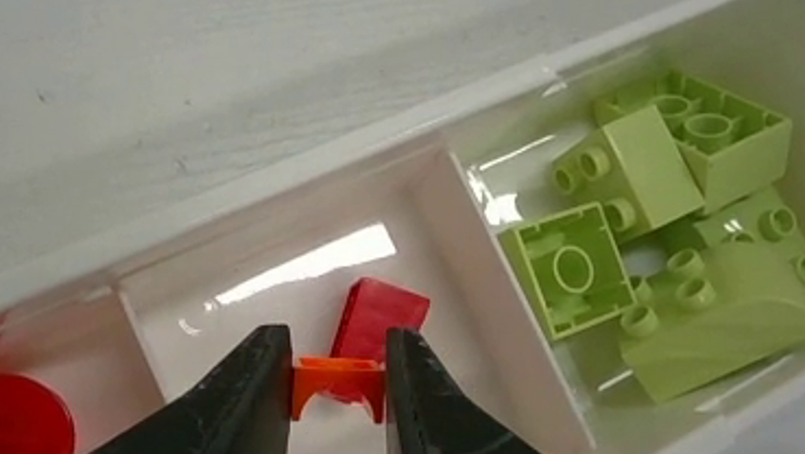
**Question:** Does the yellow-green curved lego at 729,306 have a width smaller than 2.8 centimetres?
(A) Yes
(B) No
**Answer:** B

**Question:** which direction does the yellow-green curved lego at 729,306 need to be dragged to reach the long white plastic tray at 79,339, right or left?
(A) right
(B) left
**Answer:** B

